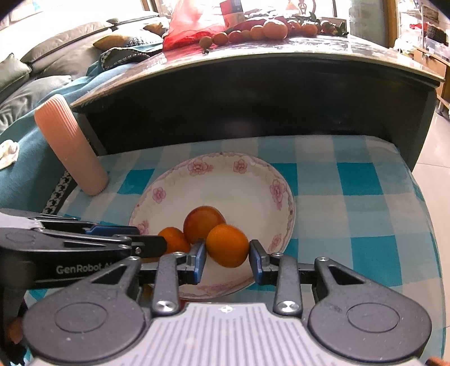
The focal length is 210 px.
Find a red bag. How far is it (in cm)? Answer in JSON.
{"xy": [196, 19], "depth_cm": 49.8}
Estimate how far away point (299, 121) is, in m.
0.277
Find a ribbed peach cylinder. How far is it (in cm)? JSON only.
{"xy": [56, 122], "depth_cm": 21.8}
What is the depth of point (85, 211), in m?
0.307
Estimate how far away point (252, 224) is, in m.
0.219
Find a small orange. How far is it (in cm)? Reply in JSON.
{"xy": [227, 244], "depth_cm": 13.1}
